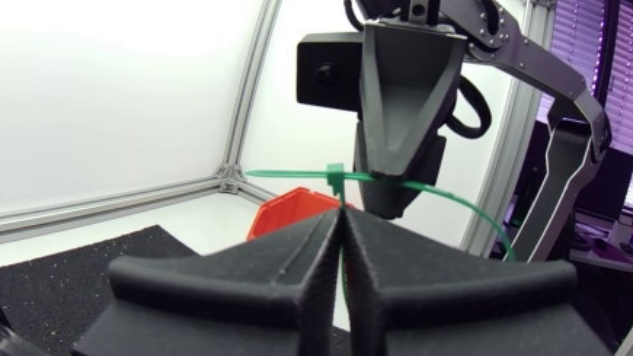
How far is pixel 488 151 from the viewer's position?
0.720 meters

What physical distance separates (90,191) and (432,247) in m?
0.729

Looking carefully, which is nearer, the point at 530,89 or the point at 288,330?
the point at 288,330

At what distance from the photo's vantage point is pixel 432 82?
143 mm

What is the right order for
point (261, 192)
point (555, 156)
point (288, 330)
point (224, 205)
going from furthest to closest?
point (261, 192) → point (224, 205) → point (555, 156) → point (288, 330)

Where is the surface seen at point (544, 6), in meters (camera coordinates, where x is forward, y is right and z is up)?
(0.568, 0.546, 0.391)

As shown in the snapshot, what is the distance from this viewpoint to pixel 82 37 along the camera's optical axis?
445mm

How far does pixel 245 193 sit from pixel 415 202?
0.492 m

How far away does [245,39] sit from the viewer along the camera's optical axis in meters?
0.873

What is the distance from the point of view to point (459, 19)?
8.55 inches

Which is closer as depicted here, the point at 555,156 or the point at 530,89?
the point at 555,156

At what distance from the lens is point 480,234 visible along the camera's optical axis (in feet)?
2.396

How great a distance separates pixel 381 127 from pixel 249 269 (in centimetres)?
8.9

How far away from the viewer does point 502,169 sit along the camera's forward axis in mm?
683

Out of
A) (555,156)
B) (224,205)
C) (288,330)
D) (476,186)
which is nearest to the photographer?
(288,330)

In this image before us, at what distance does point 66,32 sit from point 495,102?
924mm

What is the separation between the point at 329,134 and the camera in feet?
2.873

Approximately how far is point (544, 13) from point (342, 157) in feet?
2.119

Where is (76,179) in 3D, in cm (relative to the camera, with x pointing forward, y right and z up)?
(54.4, -48.8, -2.4)

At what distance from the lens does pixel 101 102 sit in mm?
544

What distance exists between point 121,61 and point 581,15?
2907 mm

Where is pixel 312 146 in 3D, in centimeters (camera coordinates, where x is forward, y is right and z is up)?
(90.0, -1.2, 8.7)

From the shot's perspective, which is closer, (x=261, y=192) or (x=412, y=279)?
(x=412, y=279)
